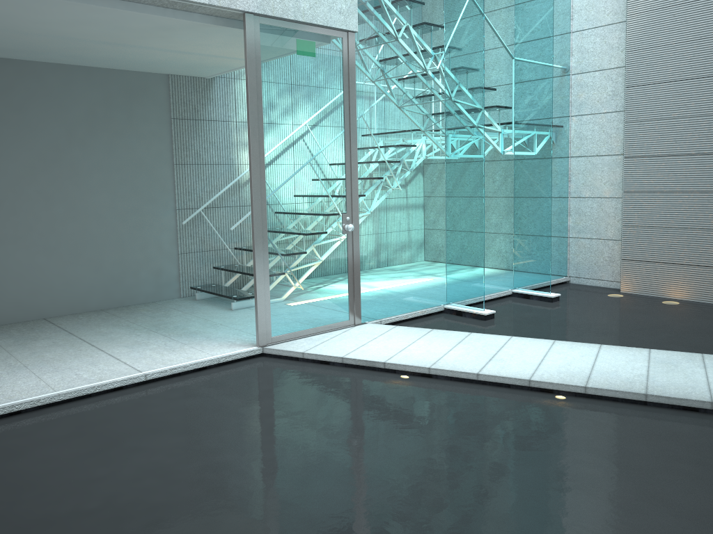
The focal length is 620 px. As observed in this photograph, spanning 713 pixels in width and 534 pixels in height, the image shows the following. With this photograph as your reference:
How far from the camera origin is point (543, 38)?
524 cm

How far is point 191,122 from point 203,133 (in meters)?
0.15

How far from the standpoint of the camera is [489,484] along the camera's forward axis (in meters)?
2.21

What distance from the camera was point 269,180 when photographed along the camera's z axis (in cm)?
387

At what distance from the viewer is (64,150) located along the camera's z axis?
4913 millimetres

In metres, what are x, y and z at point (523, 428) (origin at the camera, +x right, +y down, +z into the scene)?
(0.73, 0.80, 2.69)

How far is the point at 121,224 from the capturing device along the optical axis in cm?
525

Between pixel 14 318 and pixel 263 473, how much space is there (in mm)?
3340

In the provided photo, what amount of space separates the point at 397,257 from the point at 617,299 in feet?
7.06

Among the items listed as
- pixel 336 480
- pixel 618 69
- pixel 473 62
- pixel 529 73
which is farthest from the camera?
pixel 618 69

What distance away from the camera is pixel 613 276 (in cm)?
594

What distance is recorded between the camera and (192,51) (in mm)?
4510

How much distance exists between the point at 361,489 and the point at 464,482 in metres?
0.37

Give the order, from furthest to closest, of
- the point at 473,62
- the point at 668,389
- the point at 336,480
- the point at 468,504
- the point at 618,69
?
1. the point at 618,69
2. the point at 473,62
3. the point at 668,389
4. the point at 336,480
5. the point at 468,504

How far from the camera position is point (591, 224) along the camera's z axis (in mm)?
6064

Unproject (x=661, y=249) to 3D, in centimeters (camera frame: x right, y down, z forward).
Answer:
(267, 3, 540)

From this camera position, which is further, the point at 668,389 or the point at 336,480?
the point at 668,389

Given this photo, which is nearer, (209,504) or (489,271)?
(209,504)

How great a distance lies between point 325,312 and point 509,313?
1601 mm

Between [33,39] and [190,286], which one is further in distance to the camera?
[190,286]

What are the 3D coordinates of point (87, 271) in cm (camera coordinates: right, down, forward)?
(-222, 21, 509)

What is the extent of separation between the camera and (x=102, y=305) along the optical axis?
5.19m

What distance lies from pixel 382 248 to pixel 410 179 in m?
0.59
